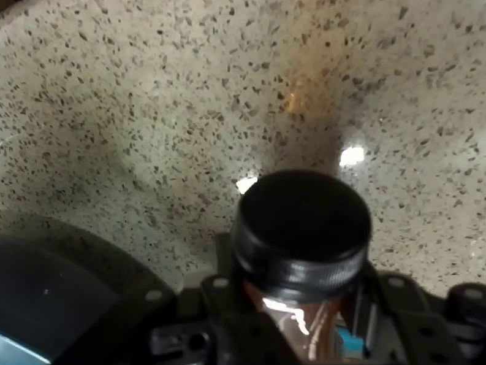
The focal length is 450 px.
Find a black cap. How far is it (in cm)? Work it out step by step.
Pixel: (301, 231)
Endpoints: (233, 225), (367, 247)
Size in pixels = sqrt((367 - 233)^2 + (247 - 225)^2) = 136 px
Real size: about 3.9 cm
Distance from the camera = focal length * real size / size in pixels = 450 * 3.9 / 136 = 12.9 cm
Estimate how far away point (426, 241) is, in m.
0.272
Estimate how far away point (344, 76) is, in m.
0.226
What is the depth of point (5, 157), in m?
0.312
